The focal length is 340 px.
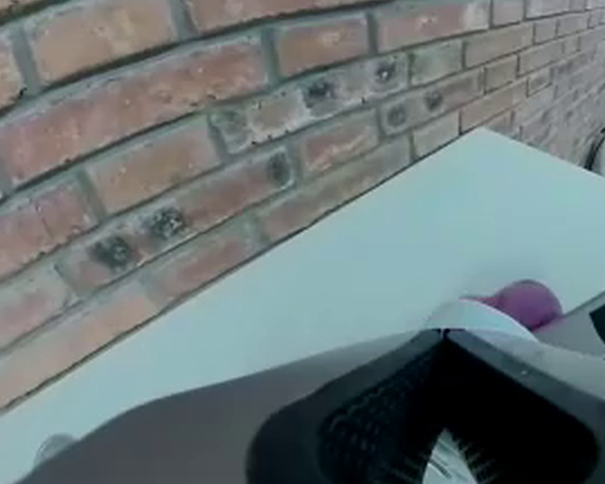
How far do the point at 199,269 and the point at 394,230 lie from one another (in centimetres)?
22.3

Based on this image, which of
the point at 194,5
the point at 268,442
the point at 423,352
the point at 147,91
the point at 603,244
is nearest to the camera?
the point at 268,442

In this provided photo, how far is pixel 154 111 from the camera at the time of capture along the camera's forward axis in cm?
28.1

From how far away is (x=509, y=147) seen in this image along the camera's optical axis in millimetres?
462

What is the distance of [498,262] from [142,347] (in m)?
0.383

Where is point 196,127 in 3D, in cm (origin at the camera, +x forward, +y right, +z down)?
(30.7, -9.8, -9.7)

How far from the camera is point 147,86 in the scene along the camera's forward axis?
0.878ft

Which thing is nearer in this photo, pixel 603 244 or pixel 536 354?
pixel 536 354

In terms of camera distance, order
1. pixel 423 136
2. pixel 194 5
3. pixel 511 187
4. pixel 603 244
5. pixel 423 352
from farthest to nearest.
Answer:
pixel 423 136 → pixel 511 187 → pixel 603 244 → pixel 194 5 → pixel 423 352

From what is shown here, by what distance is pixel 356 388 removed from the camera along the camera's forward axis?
8.0 centimetres

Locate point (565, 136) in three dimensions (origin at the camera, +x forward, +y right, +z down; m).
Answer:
(0.806, 0.807, -0.315)

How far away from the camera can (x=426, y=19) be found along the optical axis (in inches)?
13.71

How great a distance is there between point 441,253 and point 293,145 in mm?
203

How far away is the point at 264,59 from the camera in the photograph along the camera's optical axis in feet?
0.979

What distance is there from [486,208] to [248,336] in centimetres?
31.5

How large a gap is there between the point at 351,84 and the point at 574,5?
2.253 ft

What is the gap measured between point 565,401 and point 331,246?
1.162ft

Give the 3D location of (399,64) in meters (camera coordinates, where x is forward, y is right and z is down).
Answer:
(0.369, 0.108, -0.218)

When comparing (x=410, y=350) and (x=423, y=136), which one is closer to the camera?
(x=410, y=350)

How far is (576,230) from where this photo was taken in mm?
321

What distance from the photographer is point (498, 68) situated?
47.0 centimetres

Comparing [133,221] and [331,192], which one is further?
[331,192]

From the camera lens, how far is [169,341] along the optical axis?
0.368m
